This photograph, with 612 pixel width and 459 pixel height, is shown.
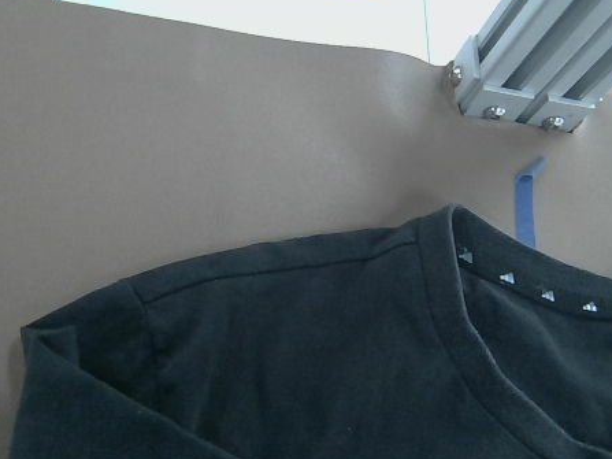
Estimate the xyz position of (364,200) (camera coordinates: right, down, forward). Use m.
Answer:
(0.026, -0.013, 0.286)

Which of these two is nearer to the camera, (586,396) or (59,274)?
(59,274)

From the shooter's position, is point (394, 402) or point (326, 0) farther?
point (326, 0)

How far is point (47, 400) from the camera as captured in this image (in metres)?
0.211

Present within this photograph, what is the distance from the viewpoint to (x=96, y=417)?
21.3cm

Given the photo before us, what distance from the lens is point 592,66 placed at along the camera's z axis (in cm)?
28.4

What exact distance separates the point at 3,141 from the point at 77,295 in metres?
0.071

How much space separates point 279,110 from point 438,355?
130 mm

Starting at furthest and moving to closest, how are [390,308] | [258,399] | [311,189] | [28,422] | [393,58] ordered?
[393,58] → [311,189] → [390,308] → [258,399] → [28,422]

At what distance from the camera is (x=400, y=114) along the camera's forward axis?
0.308 m

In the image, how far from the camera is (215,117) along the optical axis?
284mm

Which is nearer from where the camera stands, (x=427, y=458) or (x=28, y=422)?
(x=28, y=422)

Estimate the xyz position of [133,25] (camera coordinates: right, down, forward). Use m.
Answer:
(-0.078, -0.092, 0.294)

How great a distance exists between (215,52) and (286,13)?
7.03 inches

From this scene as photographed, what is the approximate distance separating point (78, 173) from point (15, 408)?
93 millimetres

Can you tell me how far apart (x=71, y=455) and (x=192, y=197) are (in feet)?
0.358

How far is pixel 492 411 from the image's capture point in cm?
25.1

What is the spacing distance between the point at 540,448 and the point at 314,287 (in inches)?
4.38

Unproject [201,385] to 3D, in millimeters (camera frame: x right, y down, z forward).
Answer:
(-38, 57, 231)

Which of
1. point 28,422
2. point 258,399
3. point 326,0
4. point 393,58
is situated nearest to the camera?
point 28,422

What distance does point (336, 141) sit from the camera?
294mm

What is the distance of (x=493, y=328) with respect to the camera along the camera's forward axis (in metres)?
0.271

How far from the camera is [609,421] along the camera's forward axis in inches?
10.42
